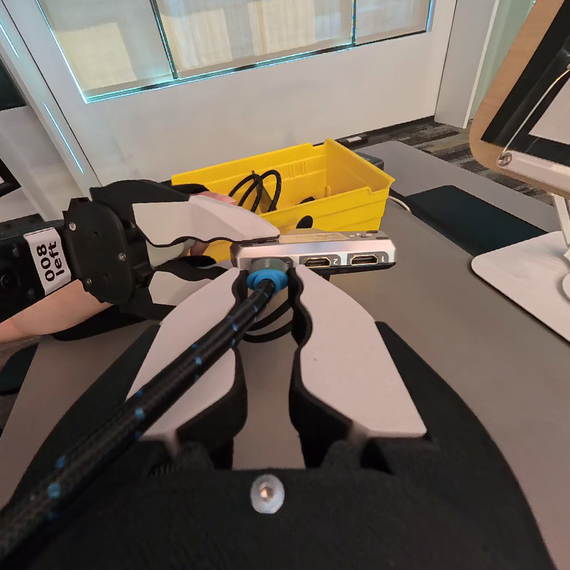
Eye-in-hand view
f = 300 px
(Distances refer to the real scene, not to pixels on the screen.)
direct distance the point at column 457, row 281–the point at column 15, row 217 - 3233 millimetres
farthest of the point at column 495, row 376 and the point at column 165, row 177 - the point at column 165, row 177
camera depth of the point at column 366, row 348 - 86 millimetres
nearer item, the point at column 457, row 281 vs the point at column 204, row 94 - the point at column 457, row 281
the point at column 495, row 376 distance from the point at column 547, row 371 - 45 millimetres
